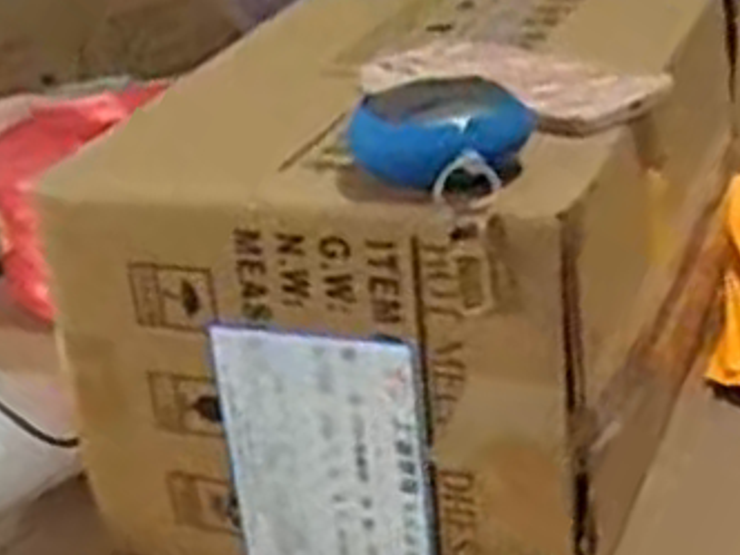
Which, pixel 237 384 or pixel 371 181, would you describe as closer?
pixel 371 181

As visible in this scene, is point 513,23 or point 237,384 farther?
point 513,23

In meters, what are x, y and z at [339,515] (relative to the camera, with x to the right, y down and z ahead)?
(-0.016, 0.122, 0.715)

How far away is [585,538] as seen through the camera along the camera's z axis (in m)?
0.674

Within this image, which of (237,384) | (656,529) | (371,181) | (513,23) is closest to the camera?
(371,181)

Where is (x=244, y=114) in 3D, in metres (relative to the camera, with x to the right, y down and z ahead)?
(-0.076, -0.098, 0.835)

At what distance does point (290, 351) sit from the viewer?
68.2 centimetres

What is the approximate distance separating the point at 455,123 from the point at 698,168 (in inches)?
10.93

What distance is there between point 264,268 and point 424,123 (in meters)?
0.105

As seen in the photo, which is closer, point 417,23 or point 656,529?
point 656,529

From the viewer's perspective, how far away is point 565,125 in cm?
68.5

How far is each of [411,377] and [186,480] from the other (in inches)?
6.04

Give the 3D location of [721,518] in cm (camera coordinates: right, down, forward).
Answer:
(19.3, 13.3, 78.8)

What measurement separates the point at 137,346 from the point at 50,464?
0.573 ft

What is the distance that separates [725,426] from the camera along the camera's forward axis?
0.863 metres

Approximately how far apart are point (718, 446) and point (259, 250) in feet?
1.108

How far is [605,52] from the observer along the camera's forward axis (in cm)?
77.5

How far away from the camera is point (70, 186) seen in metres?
0.690

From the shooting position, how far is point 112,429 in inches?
29.42

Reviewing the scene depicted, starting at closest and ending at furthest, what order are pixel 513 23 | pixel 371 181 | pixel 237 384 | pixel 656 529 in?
pixel 371 181
pixel 237 384
pixel 656 529
pixel 513 23

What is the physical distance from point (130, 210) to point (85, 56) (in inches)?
70.96

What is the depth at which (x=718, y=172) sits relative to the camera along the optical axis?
0.875 m

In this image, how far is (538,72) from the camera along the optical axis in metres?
0.751
